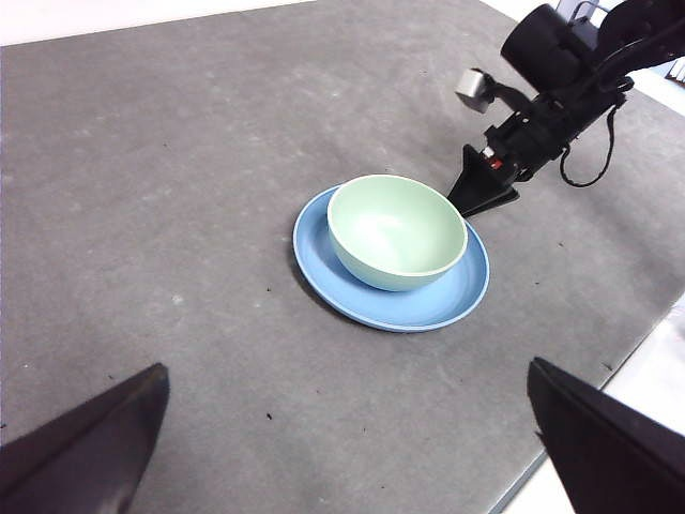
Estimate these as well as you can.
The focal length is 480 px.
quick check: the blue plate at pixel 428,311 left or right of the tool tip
It's right for the blue plate at pixel 428,311.
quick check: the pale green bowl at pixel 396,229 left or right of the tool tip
It's right for the pale green bowl at pixel 396,229.
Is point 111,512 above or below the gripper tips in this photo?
Point 111,512 appears below the gripper tips in the photo.
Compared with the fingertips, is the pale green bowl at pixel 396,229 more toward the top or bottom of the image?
The pale green bowl at pixel 396,229 is nearer the top of the image than the fingertips.
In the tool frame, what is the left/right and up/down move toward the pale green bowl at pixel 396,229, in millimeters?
The sideways and vertical offset from the gripper's axis to the pale green bowl at pixel 396,229 is 49 millimeters right and 86 millimeters down.
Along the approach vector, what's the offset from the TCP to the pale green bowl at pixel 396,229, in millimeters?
Roughly 403 millimeters ahead of the tips.
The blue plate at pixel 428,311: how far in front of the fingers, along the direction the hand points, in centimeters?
Approx. 30.9 centimeters.
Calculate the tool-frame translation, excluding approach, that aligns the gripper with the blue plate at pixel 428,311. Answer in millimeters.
The in-plane displacement from the gripper axis to the blue plate at pixel 428,311 amounts to 73 millimeters right and 138 millimeters down.
